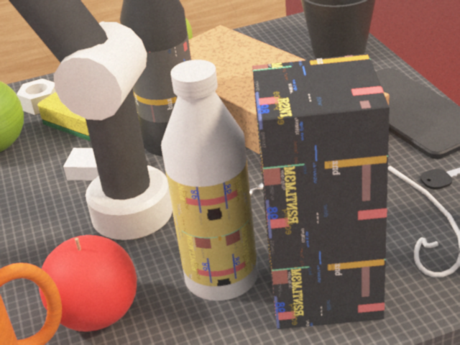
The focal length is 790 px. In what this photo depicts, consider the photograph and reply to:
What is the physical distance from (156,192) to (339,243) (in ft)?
0.650

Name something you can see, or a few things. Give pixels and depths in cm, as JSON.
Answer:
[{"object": "phone", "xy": [420, 115], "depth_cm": 78.3}, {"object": "nut", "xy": [34, 94], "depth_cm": 86.8}]

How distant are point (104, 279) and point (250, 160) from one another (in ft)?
0.796

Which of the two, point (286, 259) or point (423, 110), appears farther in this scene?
point (423, 110)

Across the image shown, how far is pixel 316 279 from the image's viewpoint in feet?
1.819

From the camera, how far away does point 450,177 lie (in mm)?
705

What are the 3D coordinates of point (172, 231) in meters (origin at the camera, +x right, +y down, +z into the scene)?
(-0.050, 0.051, 0.686)

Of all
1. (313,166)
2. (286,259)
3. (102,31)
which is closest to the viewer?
(313,166)

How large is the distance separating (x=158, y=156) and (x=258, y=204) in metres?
0.131

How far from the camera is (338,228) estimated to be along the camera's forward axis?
528mm

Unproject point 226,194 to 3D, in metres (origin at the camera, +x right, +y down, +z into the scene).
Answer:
(-0.002, 0.015, 0.557)

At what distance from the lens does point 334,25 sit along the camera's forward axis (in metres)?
0.865

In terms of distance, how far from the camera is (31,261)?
0.672 meters

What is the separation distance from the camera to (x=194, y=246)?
585mm

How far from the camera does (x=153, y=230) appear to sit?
68.1 centimetres

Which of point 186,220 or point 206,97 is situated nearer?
point 206,97

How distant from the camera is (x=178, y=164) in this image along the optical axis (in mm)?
544

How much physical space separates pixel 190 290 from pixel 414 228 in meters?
0.194
